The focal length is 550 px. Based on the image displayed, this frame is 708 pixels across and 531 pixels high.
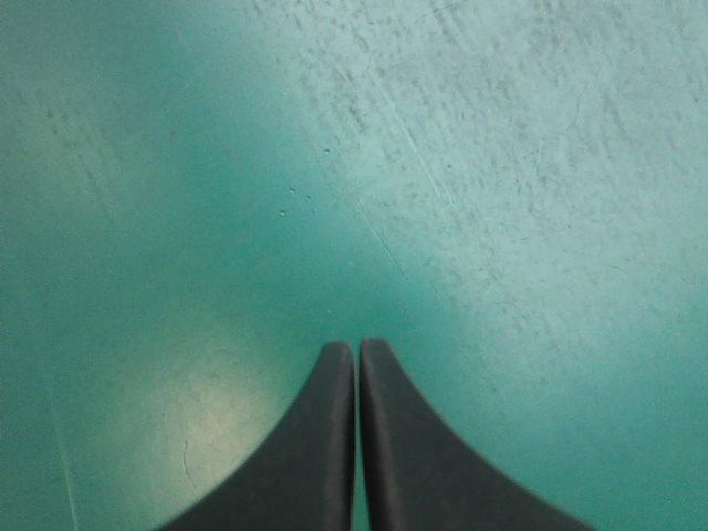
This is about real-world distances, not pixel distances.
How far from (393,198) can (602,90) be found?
0.12 metres

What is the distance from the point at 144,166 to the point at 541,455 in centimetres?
27.2

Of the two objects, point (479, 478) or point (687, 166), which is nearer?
point (479, 478)

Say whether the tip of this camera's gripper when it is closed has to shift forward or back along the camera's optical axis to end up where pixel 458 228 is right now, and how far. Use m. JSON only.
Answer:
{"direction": "forward", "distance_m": 0.178}

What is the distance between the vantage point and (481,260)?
0.30m

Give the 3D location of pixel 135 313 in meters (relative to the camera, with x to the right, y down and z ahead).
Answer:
(-0.124, 0.044, 0.318)

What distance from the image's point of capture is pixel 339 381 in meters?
0.10

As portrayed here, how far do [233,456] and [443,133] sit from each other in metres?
0.21

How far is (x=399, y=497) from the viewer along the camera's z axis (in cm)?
6.4

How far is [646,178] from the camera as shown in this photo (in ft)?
0.94

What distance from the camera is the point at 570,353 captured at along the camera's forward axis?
0.29 metres

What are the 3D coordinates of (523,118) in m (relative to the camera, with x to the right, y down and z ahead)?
(0.094, -0.065, 0.297)

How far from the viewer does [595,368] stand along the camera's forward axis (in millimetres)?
287

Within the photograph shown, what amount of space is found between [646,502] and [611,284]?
11.2cm

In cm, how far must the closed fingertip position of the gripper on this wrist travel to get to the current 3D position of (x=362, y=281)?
18.4

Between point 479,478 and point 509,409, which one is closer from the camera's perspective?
point 479,478

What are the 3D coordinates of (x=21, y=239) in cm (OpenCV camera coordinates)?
(-19.5, 0.1, 32.9)

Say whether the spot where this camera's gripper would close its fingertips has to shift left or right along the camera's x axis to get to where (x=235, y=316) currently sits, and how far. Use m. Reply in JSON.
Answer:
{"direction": "left", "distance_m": 0.067}

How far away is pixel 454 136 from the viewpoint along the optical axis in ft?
0.99

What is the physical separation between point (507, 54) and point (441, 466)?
273 mm

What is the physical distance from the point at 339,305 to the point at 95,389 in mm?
150

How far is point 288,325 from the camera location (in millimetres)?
307

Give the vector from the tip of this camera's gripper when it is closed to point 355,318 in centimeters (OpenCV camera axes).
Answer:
(0.2, 1.3, 18.3)

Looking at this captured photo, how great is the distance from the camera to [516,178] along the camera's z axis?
0.30 metres

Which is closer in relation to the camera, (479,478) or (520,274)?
(479,478)
